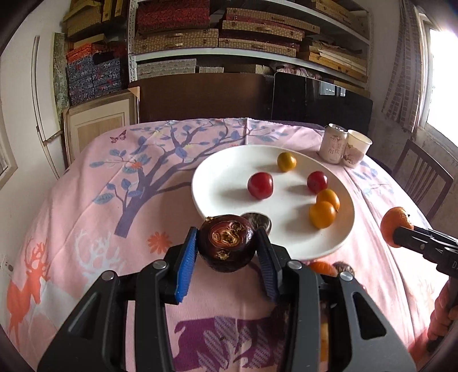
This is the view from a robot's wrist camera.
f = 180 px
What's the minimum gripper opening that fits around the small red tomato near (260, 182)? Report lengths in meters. 0.038 meters.
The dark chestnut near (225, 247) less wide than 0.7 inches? No.
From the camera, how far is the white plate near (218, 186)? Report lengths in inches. 11.0 inches.
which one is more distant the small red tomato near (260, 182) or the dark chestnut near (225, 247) The small red tomato.
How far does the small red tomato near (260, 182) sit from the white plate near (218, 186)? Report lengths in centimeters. 6.8 centimeters.
